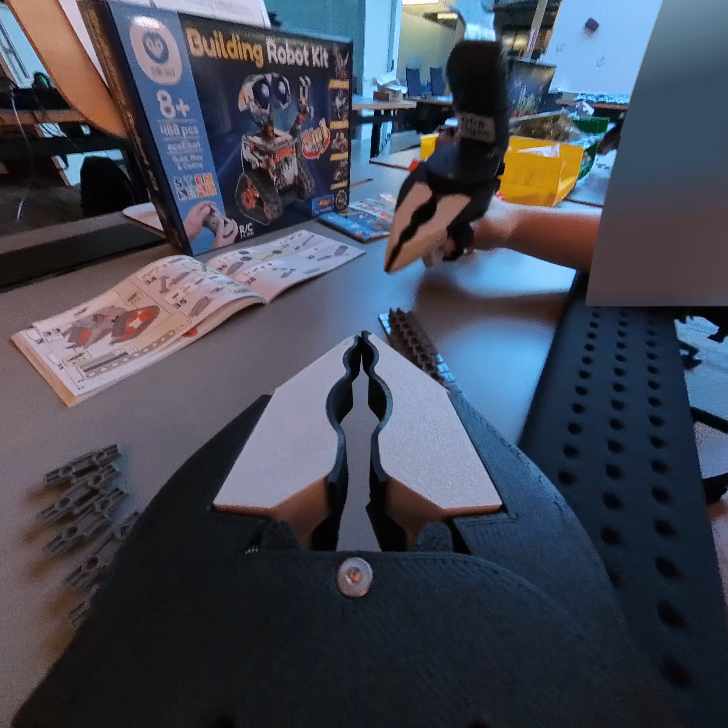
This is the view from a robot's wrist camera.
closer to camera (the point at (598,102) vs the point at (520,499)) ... point at (520,499)
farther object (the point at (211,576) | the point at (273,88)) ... point at (273,88)
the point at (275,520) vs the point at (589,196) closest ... point at (275,520)
